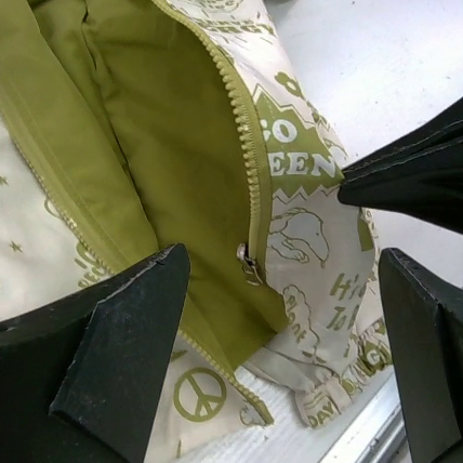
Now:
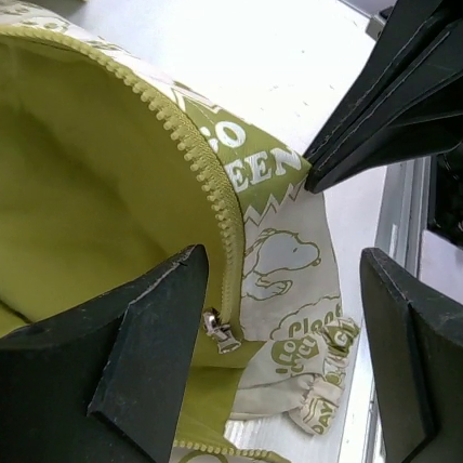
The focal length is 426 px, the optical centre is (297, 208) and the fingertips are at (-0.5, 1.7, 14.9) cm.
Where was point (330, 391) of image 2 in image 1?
[340, 395]
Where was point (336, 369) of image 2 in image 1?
[356, 381]
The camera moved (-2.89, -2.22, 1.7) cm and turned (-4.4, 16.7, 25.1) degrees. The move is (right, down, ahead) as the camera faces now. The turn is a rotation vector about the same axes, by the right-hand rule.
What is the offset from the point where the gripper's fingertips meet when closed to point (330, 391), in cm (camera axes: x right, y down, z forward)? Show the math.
Match in image 1: (340, 395)
Lens distortion: small
Without the rotation = (340, 395) rotated by (4.4, -16.7, -25.1) degrees = (285, 348)
Parallax in x = 285 - 330 = -45 px
Pixels from centre = 285 - 297 = -12 px
Depth = (focal length * move right - pixels from centre * move ahead) / parallax = (426 * (-2.89) - (-12) * 1.7) / (-45) = (-1231.14 - (-20.4)) / (-45) = -1210.74 / (-45) = 26.9 cm
Right of the camera = (x - centre x) * depth / focal length = (330 - 297) * 26.9 / 426 = 2.1 cm
Down from the camera = (y - centre y) * depth / focal length = (391 - 208) * 26.9 / 426 = 11.6 cm
From the fingertips = (right, down, depth) - fingertips = (2.1, 11.6, 26.9) - (-0.5, 1.7, 14.9) = (2.6, 9.9, 12.0) cm
Between the fingers? no
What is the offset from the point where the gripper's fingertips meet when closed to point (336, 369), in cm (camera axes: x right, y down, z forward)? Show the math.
Match in image 1: (356, 381)
Lens distortion: small
Without the rotation = (356, 381) rotated by (4.4, -16.7, -25.1) degrees = (293, 329)
Parallax in x = 293 - 336 = -43 px
Pixels from centre = 293 - 297 = -4 px
Depth = (focal length * move right - pixels from centre * move ahead) / parallax = (426 * (-2.89) - (-4) * 1.7) / (-43) = (-1231.14 - (-6.8)) / (-43) = -1224.34 / (-43) = 28.5 cm
Right of the camera = (x - centre x) * depth / focal length = (336 - 297) * 28.5 / 426 = 2.6 cm
Down from the camera = (y - centre y) * depth / focal length = (369 - 208) * 28.5 / 426 = 10.8 cm
From the fingertips = (right, down, depth) - fingertips = (2.6, 10.8, 28.5) - (-0.5, 1.7, 14.9) = (3.1, 9.1, 13.6) cm
Between the fingers? no
